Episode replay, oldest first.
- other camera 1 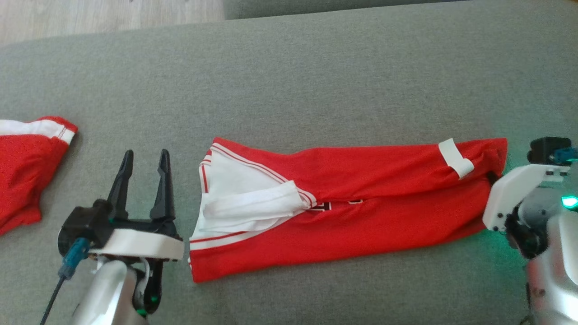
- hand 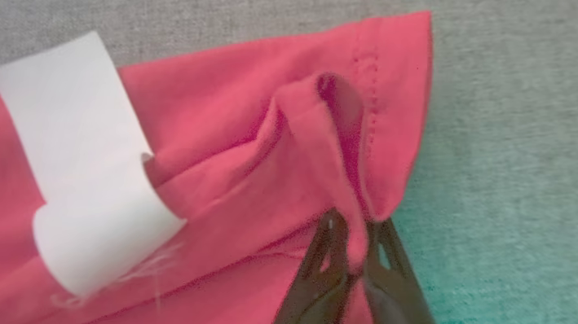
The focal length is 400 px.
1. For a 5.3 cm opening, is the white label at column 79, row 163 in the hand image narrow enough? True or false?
true
